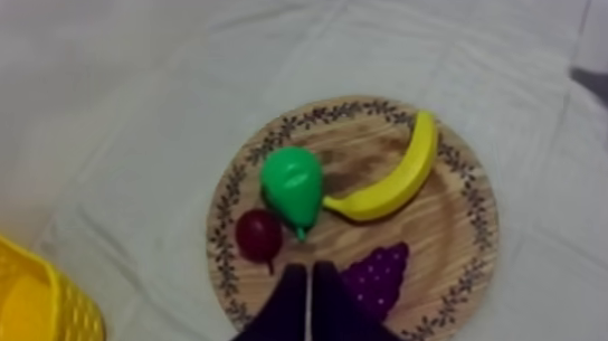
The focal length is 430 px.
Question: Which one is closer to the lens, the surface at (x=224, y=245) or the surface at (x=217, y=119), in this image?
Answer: The surface at (x=224, y=245)

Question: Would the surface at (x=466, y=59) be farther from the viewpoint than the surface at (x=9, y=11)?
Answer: Yes

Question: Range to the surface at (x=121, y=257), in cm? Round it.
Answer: 52 cm

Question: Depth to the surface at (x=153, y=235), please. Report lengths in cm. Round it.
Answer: 52 cm

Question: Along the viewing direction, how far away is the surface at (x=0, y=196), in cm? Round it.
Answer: 49 cm

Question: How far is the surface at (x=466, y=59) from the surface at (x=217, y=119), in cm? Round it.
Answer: 35 cm

